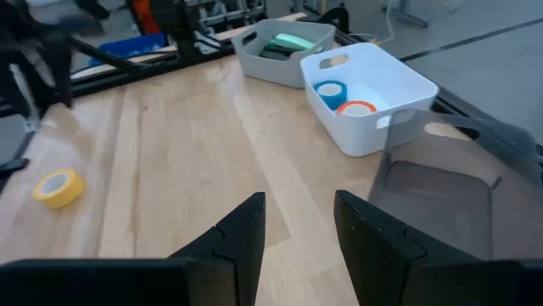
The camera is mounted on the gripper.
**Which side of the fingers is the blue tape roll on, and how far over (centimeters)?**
Right: 9.5 centimetres.

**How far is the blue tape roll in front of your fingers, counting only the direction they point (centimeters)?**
Approximately 40.5 centimetres.

